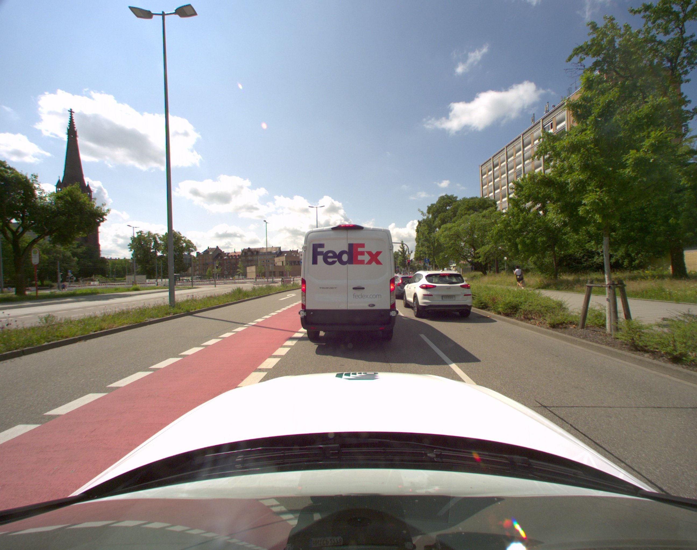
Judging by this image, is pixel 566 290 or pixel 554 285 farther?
pixel 554 285

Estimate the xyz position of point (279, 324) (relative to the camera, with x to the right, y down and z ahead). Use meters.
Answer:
(-2.31, 1.55, 8.13)

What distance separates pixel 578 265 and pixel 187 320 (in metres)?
32.7

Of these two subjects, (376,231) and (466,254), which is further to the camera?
(466,254)

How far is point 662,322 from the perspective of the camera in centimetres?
450

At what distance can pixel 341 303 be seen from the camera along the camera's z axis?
5257 mm

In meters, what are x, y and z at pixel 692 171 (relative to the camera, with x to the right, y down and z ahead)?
(6.83, -2.02, 5.25)

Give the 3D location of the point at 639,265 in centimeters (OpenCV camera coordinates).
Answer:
(2482, -67, 2264)

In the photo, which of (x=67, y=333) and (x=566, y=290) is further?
(x=566, y=290)

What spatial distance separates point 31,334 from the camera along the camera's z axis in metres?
5.80

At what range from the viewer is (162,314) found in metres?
9.05

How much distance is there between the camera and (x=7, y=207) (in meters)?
20.1

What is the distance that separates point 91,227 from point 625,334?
3488 cm

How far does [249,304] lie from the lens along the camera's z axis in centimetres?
1321

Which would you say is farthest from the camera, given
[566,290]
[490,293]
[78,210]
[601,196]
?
[78,210]

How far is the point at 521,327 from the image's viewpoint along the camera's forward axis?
721cm

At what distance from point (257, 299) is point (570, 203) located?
49.8 feet

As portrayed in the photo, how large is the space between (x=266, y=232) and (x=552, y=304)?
52.1m

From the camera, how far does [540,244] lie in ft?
52.4

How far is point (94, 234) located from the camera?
24.5 m

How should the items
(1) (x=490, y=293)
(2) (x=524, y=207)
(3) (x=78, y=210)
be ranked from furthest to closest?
(3) (x=78, y=210)
(2) (x=524, y=207)
(1) (x=490, y=293)

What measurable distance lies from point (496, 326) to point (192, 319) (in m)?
9.68

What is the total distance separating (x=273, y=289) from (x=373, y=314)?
17.9m
